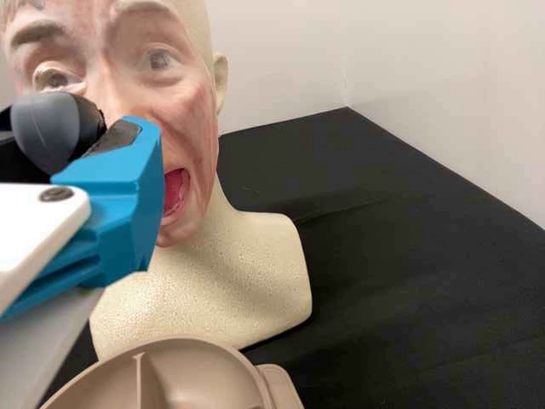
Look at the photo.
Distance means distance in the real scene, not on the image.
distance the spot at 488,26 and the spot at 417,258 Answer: roughly 27.9 centimetres
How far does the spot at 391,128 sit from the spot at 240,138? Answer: roughly 36.8 centimetres
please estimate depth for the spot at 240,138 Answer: roughly 91.0 centimetres
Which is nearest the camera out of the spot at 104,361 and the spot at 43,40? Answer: the spot at 43,40
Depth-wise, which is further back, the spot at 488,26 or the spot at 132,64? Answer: the spot at 488,26
